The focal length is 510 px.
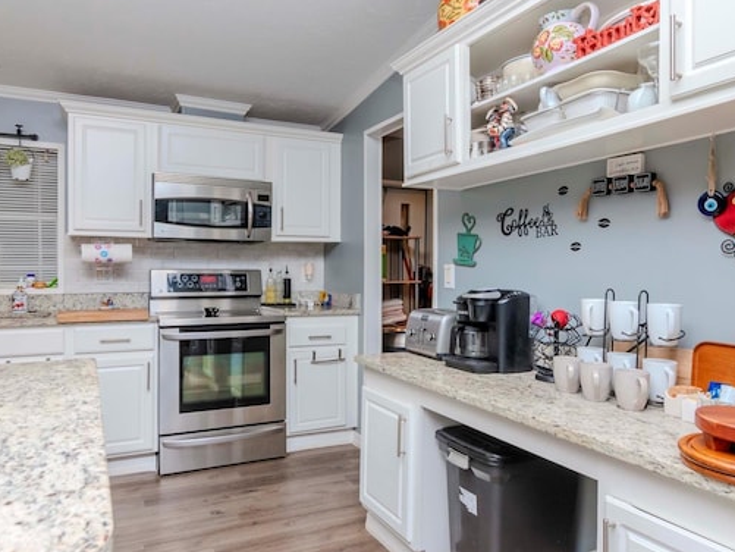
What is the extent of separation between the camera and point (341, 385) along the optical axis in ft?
12.0

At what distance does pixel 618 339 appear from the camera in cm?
174

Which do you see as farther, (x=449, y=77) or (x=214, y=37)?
(x=214, y=37)

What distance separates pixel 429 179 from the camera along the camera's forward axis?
2303 mm

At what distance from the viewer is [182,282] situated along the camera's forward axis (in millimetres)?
3635

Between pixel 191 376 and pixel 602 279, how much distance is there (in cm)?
242

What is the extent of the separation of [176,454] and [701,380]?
2.75 m

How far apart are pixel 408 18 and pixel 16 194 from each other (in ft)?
9.30

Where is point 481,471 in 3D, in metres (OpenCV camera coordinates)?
(0.39, 0.67, 1.76)

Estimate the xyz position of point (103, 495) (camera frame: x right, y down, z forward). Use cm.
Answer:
(-38, 31, 71)

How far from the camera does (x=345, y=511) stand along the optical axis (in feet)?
8.66

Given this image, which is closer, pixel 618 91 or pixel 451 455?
pixel 618 91

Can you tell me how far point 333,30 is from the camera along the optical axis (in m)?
2.73

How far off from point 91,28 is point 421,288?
120 inches

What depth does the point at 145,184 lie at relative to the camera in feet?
10.9

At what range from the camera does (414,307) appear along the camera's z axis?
176 inches

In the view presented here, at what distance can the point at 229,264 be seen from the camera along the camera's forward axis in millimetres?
3908

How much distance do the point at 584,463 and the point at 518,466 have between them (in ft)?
1.33

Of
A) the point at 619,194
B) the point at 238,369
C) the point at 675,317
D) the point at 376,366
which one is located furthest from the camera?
the point at 238,369

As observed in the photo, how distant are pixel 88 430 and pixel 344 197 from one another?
3.08m

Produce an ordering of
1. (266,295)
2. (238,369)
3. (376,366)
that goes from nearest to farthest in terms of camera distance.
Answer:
(376,366), (238,369), (266,295)

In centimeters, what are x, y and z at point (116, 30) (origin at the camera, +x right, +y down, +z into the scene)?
(-135, -132, 264)

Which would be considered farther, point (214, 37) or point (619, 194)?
point (214, 37)
